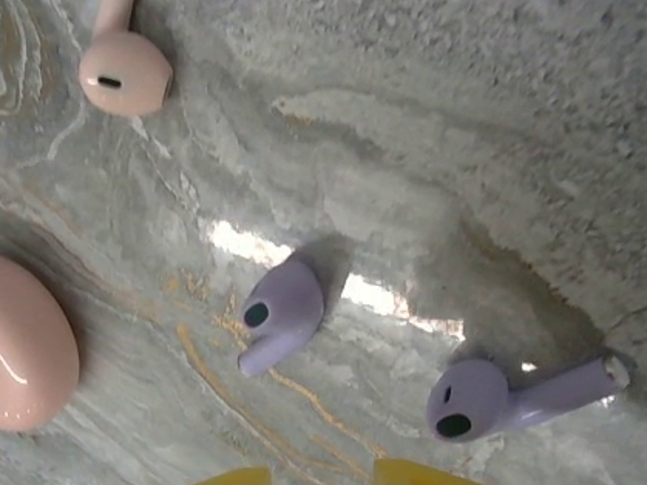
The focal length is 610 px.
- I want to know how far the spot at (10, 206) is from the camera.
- Depth: 15.3 cm.
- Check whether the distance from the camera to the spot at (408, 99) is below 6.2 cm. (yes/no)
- no
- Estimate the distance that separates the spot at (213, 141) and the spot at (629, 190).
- Somewhere around 7.4 cm.
